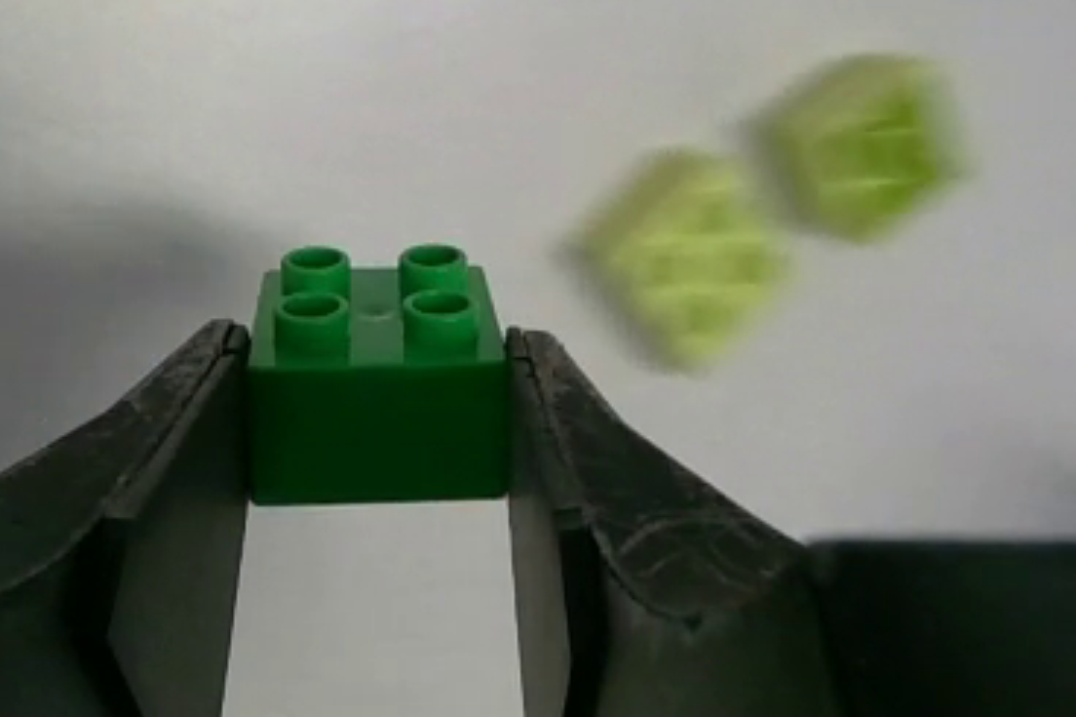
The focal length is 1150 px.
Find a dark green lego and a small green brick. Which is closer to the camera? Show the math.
Dark green lego: at (375, 361), depth ≈ 13.9 cm
Small green brick: at (688, 256), depth ≈ 24.2 cm
Depths: 13.9 < 24.2
Closer to the camera: dark green lego
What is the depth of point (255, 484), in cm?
14.1
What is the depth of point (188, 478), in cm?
11.1
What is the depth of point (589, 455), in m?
0.099
